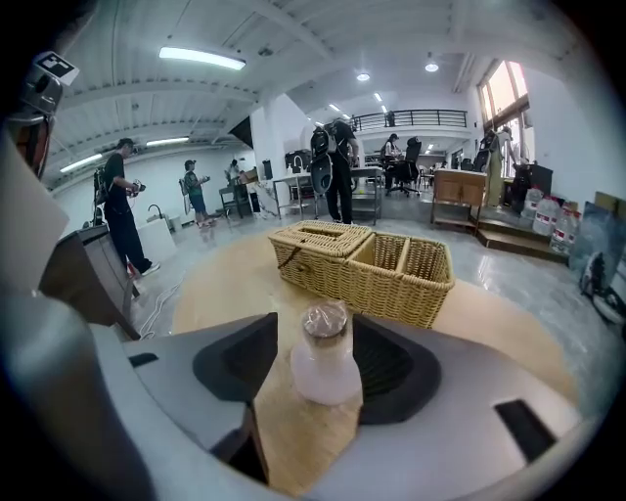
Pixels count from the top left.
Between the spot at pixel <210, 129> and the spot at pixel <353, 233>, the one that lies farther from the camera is the spot at pixel <210, 129>.
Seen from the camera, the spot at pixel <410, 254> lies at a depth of 25.4 cm.
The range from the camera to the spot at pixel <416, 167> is 222.6 cm.
